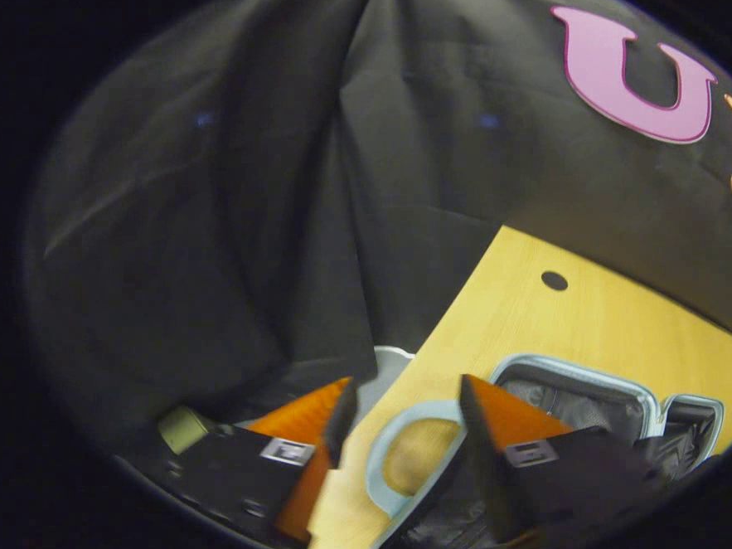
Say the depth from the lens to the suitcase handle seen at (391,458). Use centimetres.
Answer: 19.7 cm
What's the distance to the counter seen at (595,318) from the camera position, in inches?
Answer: 12.0 in
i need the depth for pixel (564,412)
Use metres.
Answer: 0.173 m
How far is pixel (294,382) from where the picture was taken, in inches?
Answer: 28.4 in
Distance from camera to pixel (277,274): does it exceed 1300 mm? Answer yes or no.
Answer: No
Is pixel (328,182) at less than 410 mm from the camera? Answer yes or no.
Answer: No
